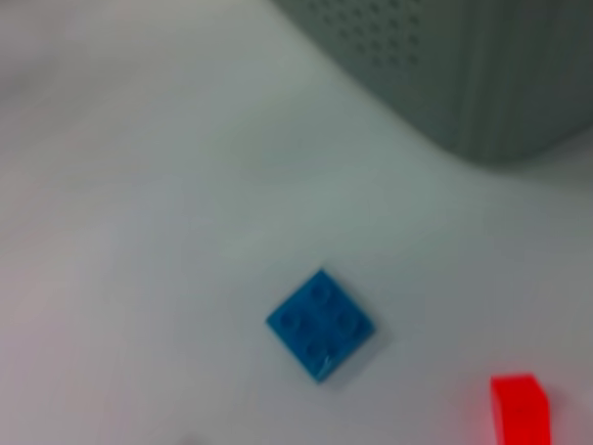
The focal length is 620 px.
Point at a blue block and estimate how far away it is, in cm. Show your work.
Position in the image: (319, 322)
Opposite edges: (292, 295), (348, 355)
Apparent size = sqrt((348 - 292)**2 + (355 - 295)**2) = 82 px
Actual size ~ 3.3 cm
Depth = focal length * actual size / apparent size = 620 * 3.3 / 82 = 25.0 cm
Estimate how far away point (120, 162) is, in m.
0.302
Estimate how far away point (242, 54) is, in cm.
32.1
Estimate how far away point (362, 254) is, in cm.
26.8
